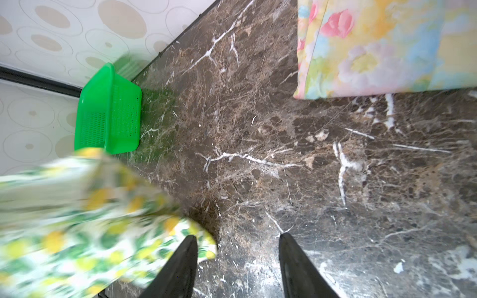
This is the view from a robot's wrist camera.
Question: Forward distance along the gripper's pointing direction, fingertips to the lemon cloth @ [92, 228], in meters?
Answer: The forward offset of the lemon cloth @ [92, 228] from the gripper's fingertips along the gripper's axis is 0.065 meters.

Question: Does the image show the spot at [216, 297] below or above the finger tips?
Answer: In the image, the spot at [216, 297] is below the finger tips.

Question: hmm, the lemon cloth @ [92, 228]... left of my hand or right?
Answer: For alignment with the lemon cloth @ [92, 228], the direction of travel is left.

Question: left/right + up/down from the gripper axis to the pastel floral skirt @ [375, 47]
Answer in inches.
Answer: Aligning the claw with the pastel floral skirt @ [375, 47] in gripper coordinates takes 5.5 inches to the right and 3.9 inches up.

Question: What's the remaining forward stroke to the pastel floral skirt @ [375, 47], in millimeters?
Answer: Projected onto the approach axis, the distance from the fingertips to the pastel floral skirt @ [375, 47] comes to 137 millimeters.

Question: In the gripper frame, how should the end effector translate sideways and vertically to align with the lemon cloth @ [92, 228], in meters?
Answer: The sideways and vertical offset from the gripper's axis to the lemon cloth @ [92, 228] is 0.163 meters to the left and 0.069 meters down.

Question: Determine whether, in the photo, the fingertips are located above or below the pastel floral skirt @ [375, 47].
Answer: In the photo, the fingertips are below the pastel floral skirt @ [375, 47].

